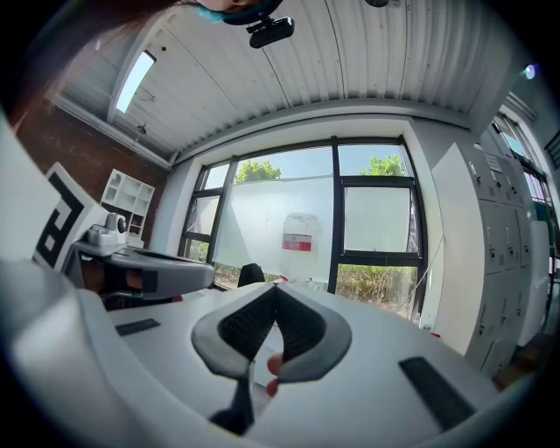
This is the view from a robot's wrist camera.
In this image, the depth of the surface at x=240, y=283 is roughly 4.2 feet.
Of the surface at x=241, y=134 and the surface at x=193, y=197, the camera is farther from the surface at x=193, y=197.
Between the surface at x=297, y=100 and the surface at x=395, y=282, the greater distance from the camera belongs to the surface at x=297, y=100.
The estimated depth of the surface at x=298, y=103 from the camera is 4.6 feet.
